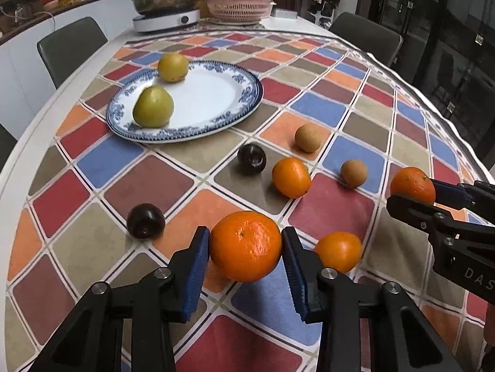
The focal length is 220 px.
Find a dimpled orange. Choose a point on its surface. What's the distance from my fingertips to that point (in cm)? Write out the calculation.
Where the fingertips would meet: at (245, 234), depth ~ 13.1 cm
Dimpled orange: at (246, 245), depth ~ 10.0 cm
Ahead = object depth - fingertip depth = 10.0 - 13.1 = -3.1 cm
Right of the fingertips ~ 0.1 cm
Down from the fingertips ~ -0.2 cm
Total distance = sqrt(ahead**2 + right**2 + down**2) = sqrt((-3.1)**2 + 0.1**2 + (-0.2)**2) = 3.1 cm
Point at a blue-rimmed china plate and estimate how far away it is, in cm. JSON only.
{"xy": [234, 109], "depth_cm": 24.7}
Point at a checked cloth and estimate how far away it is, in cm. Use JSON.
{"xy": [319, 109], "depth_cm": 27.7}
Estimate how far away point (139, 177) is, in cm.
19.0
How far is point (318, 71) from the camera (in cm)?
37.0
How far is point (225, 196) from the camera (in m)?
0.18
